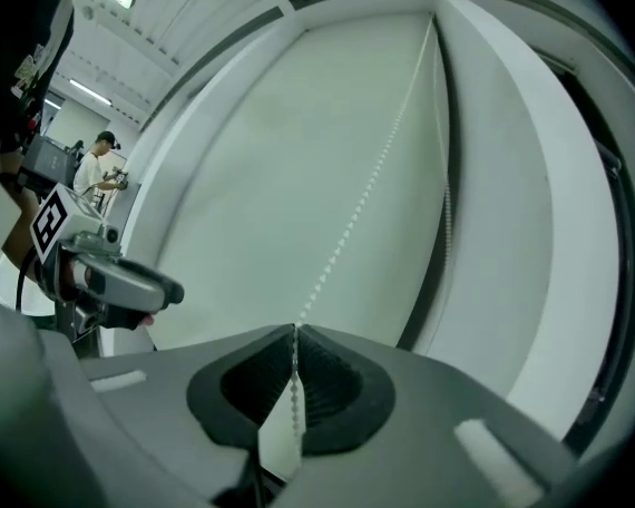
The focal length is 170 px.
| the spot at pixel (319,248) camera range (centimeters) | 26.4 |
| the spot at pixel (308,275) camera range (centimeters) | 26.2 |
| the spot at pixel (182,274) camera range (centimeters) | 37.9 |
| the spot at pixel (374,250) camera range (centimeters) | 23.7 |
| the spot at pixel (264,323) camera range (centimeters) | 26.7 |
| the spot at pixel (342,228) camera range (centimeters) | 25.8 |
